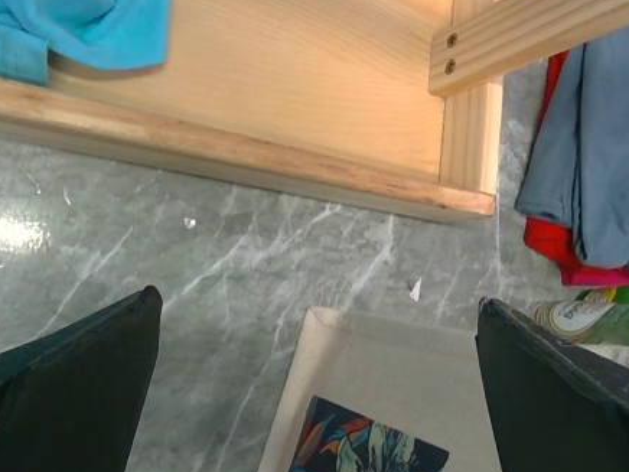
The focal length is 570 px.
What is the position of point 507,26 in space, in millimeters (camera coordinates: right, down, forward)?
(126, -137, 363)

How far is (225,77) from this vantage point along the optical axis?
0.356 m

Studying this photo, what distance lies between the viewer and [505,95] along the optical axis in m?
0.480

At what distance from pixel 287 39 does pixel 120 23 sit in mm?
110

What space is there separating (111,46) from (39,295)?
0.459 ft

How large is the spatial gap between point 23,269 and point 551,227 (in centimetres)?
39.3

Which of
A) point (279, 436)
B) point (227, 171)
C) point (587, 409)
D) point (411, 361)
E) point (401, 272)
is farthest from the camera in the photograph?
point (401, 272)

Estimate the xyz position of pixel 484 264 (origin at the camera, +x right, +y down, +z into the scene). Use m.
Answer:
(0.139, 0.024, 0.458)

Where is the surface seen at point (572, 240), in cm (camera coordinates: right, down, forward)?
(21.9, 0.4, 46.9)

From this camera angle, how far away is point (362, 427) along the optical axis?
0.289m

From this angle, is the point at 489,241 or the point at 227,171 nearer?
the point at 227,171

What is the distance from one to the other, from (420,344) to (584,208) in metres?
0.249

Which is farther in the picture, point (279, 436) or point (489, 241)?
point (489, 241)

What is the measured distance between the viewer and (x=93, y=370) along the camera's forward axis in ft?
0.371

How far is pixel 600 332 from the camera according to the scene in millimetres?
408

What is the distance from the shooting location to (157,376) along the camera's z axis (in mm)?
334

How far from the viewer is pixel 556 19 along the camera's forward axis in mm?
327

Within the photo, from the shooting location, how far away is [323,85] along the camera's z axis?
1.278ft

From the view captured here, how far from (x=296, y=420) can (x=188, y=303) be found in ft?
0.339

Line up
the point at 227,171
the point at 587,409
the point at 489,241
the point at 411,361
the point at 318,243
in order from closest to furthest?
the point at 587,409, the point at 411,361, the point at 227,171, the point at 318,243, the point at 489,241

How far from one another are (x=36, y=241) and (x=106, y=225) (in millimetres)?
36

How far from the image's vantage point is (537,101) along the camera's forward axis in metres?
0.498

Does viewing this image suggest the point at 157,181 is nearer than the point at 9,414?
No
